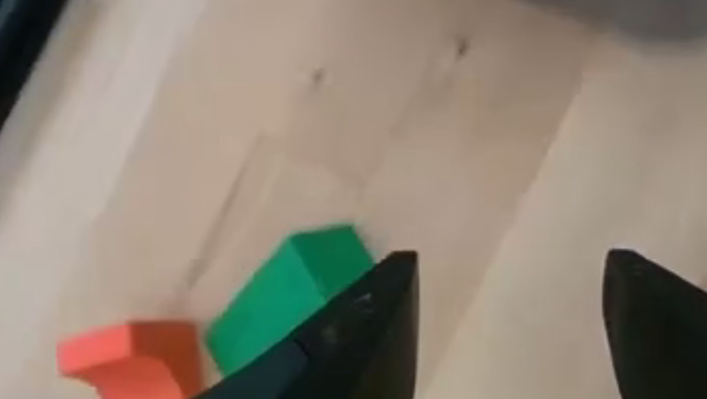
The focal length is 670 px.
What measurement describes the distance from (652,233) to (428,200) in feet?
0.210

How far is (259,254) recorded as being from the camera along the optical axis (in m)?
0.220

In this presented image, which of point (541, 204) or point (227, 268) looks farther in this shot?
point (227, 268)

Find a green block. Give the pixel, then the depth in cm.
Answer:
[286,293], 19.2 cm

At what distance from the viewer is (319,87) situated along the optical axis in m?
0.221

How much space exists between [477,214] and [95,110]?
0.501 feet

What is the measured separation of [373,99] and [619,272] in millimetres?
124

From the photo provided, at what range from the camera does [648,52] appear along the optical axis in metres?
0.175

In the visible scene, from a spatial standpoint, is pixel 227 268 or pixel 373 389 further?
pixel 227 268

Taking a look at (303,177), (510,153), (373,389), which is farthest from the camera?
(303,177)

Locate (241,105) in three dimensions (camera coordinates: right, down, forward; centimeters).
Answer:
(-3.7, -3.2, 23.4)

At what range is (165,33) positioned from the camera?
25.6cm

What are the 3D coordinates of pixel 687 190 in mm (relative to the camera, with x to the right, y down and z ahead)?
(85, -2, 160)

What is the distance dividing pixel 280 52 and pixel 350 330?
0.169 m

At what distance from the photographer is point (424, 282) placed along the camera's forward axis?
0.622 ft

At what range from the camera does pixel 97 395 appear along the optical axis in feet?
0.761

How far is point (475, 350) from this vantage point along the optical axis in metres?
0.177

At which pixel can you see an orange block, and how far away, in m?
(130, 358), 0.203 m

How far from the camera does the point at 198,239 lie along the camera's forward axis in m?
0.231
